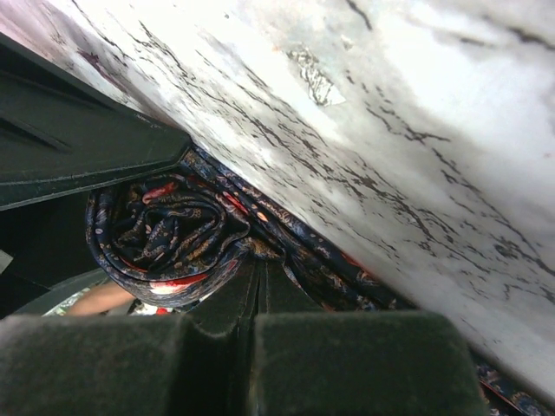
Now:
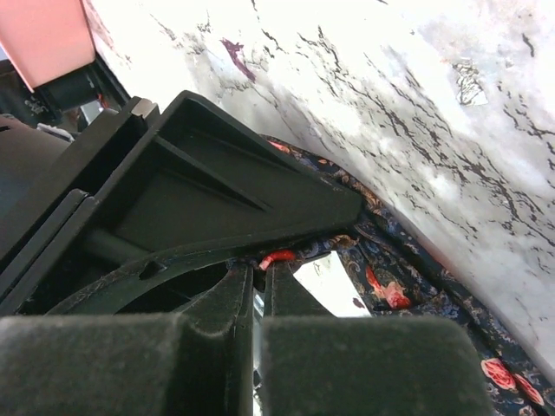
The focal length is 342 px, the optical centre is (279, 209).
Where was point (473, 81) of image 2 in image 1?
[318, 73]
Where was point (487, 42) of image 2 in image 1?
[310, 16]
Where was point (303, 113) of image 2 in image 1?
[183, 126]
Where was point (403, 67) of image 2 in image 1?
[240, 62]
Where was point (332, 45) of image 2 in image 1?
[164, 45]
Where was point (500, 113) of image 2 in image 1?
[365, 113]
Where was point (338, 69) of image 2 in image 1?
[184, 73]
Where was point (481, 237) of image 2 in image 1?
[403, 256]
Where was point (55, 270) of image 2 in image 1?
moved
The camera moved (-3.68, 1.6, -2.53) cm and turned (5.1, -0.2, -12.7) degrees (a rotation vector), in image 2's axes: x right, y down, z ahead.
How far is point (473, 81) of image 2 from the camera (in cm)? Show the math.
Match in image 1: (318, 73)
Lens distortion: small
Corrected for the turn = (318, 73) rotated by (-5.1, 0.2, 12.7) degrees = (343, 118)
Disparity in x = 343 - 473 = -130 px
Pixels from centre = 343 - 279 = 64 px
Depth = (focal length * move right - pixels from centre * move ahead) / disparity = (342 * (-3.68) - 64 * (-2.53)) / (-130) = (-1258.56 - (-161.92)) / (-130) = -1096.64 / (-130) = 8.4 cm
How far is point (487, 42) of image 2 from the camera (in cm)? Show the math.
Match in image 1: (310, 16)
Lens distortion: small
Corrected for the turn = (310, 16) rotated by (-5.1, 0.2, 12.7) degrees = (346, 65)
Disparity in x = 346 - 487 = -141 px
Pixels from centre = 346 - 279 = 67 px
Depth = (focal length * move right - pixels from centre * move ahead) / disparity = (342 * (-3.68) - 67 * (-2.53)) / (-141) = (-1258.56 - (-169.51)) / (-141) = -1089.05 / (-141) = 7.7 cm
